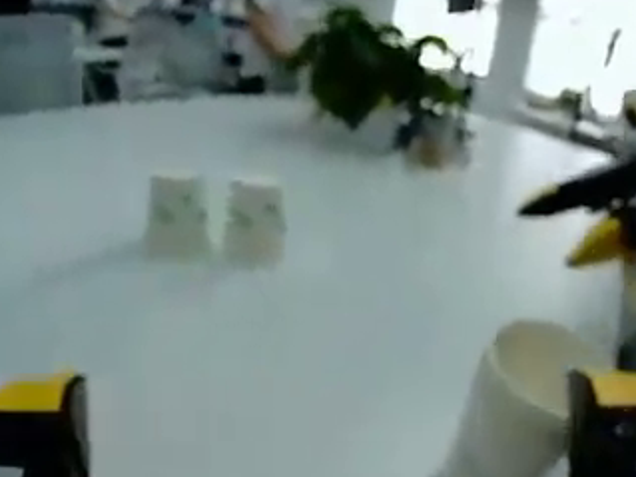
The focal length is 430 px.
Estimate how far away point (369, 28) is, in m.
0.832
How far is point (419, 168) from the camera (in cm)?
85.1
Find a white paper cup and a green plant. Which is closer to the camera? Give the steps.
White paper cup: pixel (509, 440), depth ≈ 15.9 cm
Green plant: pixel (363, 66), depth ≈ 78.7 cm
Comparison: 15.9 < 78.7
Closer to the camera: white paper cup
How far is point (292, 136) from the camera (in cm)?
95.5
